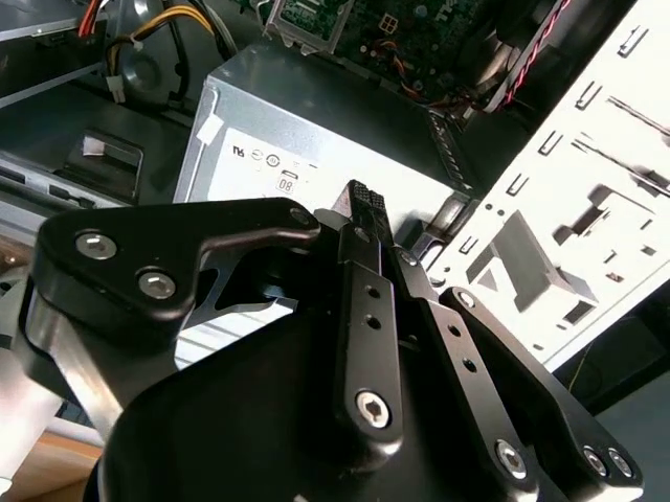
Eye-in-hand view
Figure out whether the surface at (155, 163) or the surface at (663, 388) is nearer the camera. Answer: the surface at (155, 163)
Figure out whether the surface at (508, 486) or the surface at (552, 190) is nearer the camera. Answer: the surface at (508, 486)
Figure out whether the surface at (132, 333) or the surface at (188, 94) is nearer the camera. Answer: the surface at (132, 333)
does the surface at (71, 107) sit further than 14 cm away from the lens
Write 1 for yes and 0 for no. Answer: 1
